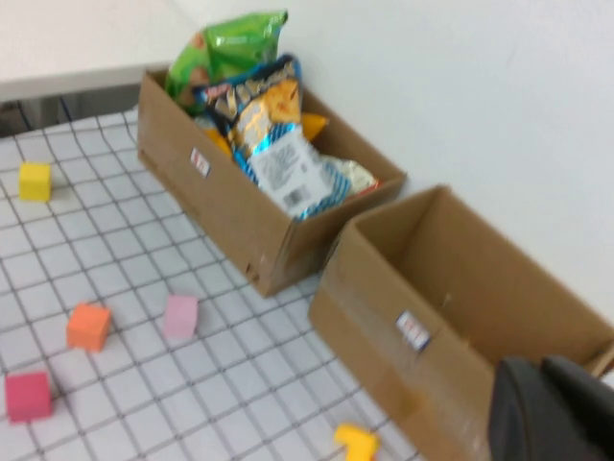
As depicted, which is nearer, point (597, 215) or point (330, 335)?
point (597, 215)

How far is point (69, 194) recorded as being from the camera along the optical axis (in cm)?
76.3

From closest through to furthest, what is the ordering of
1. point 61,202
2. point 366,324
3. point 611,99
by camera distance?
1. point 611,99
2. point 366,324
3. point 61,202

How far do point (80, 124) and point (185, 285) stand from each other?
31.9cm

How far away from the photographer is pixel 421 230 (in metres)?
0.744

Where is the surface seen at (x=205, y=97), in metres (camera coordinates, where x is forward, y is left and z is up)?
(0.698, 0.118, 0.174)

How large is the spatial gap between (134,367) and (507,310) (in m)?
0.430

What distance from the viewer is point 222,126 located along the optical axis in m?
0.693

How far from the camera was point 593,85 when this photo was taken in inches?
21.92

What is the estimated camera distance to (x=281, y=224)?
2.113 ft

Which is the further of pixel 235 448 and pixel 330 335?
pixel 330 335

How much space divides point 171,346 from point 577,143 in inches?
18.88

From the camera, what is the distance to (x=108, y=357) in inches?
24.73

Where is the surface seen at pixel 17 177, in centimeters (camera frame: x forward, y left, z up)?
(75.6, 36.9, 8.5)

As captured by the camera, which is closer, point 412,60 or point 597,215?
point 597,215

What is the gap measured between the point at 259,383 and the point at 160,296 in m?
0.160

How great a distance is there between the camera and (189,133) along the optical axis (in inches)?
27.88

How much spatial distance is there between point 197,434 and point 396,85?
472 mm

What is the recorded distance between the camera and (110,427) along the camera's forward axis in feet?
1.904

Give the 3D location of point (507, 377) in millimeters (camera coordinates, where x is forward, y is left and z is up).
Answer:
(107, -37, -25)

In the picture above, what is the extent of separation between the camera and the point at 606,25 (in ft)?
1.741

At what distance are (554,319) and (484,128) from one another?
0.226m

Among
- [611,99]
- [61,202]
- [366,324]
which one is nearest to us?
[611,99]
